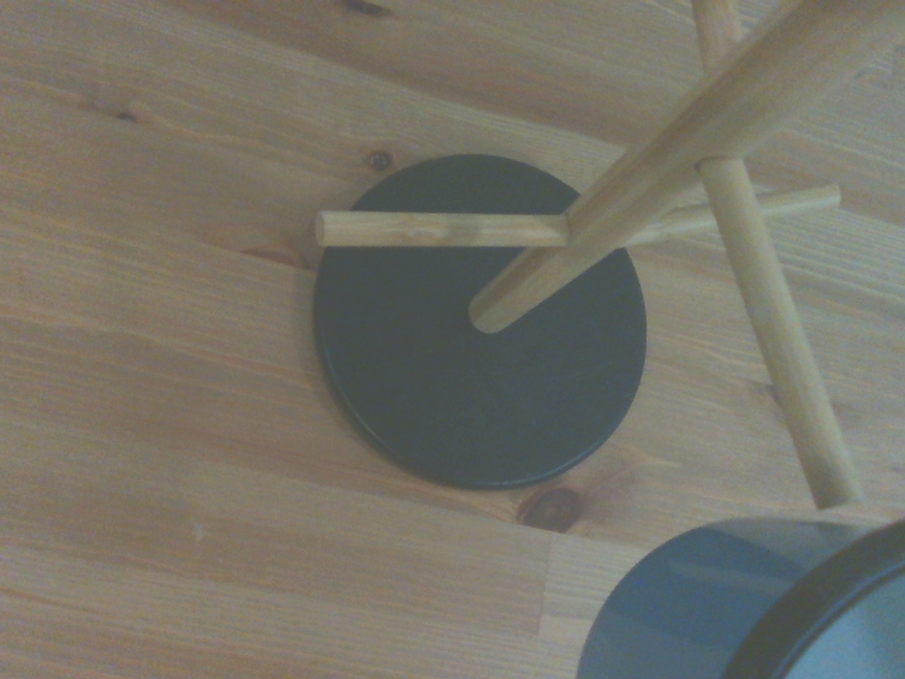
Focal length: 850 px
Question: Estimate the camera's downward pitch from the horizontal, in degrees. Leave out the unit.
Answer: 71

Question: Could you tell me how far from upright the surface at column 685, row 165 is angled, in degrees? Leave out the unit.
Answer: 0

